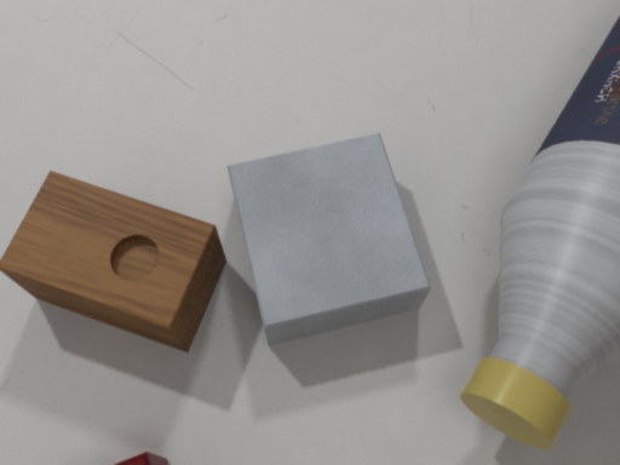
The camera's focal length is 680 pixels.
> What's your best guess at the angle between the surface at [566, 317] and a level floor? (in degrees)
26
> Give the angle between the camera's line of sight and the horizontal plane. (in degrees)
68
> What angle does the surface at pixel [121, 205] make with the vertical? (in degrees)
90
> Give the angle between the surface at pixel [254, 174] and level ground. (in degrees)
0
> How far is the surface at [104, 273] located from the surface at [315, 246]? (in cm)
7
